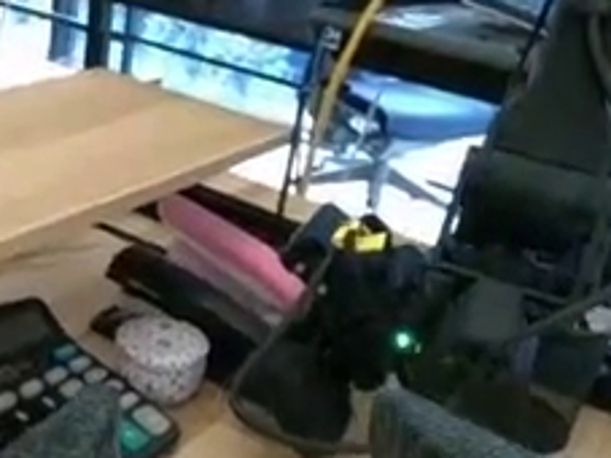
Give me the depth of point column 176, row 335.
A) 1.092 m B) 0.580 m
B
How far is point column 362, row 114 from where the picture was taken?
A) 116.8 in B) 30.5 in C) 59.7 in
A
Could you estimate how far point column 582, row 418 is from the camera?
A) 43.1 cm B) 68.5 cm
B
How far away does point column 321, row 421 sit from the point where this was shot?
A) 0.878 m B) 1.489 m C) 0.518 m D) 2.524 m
C
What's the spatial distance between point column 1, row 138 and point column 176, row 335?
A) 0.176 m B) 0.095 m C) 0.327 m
A
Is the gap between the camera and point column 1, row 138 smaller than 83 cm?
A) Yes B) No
A
